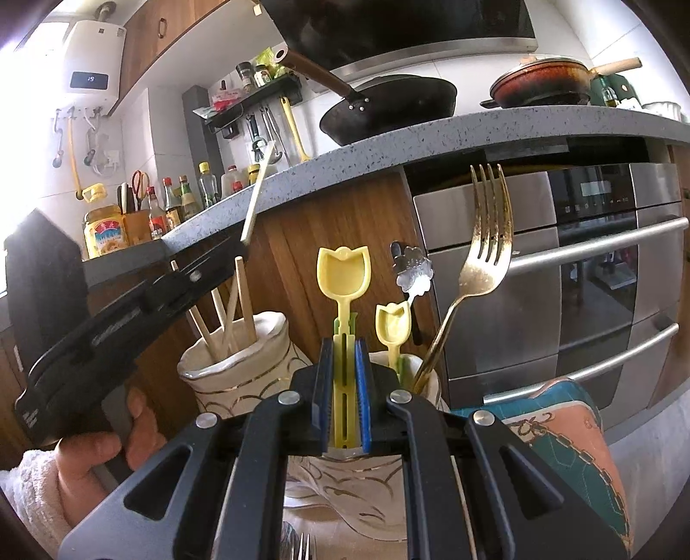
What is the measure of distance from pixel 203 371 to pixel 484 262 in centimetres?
15.3

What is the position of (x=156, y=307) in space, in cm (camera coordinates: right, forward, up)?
(-8.3, 9.7, -1.1)

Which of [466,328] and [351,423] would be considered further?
[466,328]

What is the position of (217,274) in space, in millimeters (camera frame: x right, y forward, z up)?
(-71, 142, 5)

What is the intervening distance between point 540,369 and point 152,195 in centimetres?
111.3

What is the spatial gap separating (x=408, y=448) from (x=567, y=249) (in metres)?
0.328

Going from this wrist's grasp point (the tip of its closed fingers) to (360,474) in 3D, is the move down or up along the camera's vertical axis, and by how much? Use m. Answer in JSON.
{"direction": "down", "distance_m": 0.048}

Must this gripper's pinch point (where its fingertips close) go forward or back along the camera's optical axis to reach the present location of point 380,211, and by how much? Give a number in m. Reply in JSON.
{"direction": "forward", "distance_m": 0.208}

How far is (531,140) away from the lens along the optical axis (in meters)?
0.235

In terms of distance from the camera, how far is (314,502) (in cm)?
14.7

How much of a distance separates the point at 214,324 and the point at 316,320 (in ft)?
0.757

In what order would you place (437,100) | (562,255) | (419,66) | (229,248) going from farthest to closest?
(419,66) > (437,100) > (562,255) > (229,248)

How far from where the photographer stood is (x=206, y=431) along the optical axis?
0.062 meters

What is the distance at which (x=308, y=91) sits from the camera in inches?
31.62

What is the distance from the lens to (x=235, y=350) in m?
0.187

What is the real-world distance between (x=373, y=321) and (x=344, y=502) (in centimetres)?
29.8

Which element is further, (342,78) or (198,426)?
(342,78)

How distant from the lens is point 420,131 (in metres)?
0.265

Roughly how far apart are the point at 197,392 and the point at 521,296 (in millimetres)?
391

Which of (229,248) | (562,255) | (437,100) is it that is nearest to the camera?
(229,248)

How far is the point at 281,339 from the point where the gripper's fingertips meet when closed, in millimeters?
43

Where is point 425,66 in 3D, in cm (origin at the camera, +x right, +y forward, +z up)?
(29.6, 66.9, 76.0)

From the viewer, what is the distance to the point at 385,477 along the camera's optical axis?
0.305ft

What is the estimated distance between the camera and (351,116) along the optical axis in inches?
18.70

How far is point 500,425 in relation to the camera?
61 mm

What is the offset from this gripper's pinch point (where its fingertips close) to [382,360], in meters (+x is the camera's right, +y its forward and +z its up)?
(0.024, 0.027, -0.011)

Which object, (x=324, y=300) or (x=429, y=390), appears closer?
(x=429, y=390)
